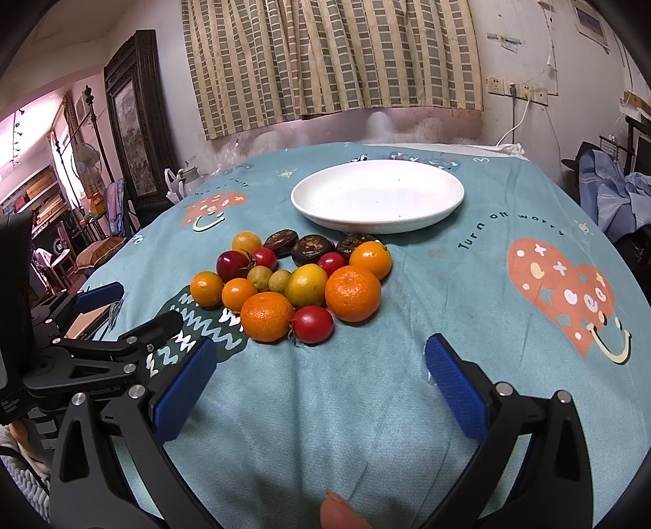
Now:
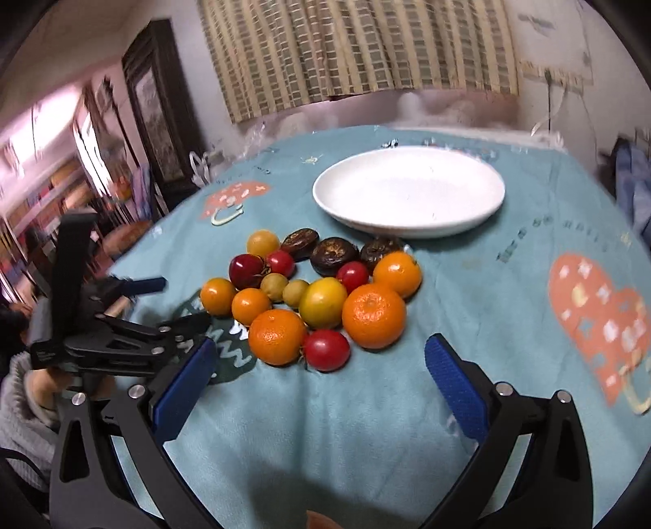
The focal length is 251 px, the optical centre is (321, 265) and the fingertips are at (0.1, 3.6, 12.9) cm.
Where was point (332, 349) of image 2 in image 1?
[318, 322]
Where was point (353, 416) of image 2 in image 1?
[342, 379]
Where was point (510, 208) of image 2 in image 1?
[469, 206]
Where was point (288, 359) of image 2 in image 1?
[278, 333]
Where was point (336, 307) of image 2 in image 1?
[319, 288]
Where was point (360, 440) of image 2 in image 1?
[352, 399]
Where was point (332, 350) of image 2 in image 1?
[318, 322]
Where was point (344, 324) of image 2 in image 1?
[327, 301]
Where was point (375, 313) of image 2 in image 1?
[355, 287]
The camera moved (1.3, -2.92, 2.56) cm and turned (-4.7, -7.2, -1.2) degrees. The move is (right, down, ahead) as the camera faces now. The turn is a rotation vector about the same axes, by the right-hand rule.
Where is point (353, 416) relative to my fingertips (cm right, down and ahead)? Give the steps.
In image 1: (342, 379)
Lens distortion: too large to triangulate
Depth by eye: about 13.5 cm
Right of the camera: about 2.0 cm
Down from the camera: about 9.5 cm
From the fingertips = (right, down, depth) - fingertips = (2.0, 9.5, 13.5) - (0.1, 3.6, 12.9) = (1.9, 5.9, 0.6) cm
Between the fingers? no
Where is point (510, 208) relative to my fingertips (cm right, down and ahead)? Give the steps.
In image 1: (469, 206)
Lens distortion: too large to triangulate
Depth by eye: about 22.8 cm
Right of the camera: about 22.2 cm
Down from the camera: about -6.7 cm
From the fingertips = (right, down, depth) - fingertips = (22.2, -6.7, 22.8) - (0.1, 3.6, 12.9) = (22.1, -10.3, 9.9) cm
Between the fingers? no
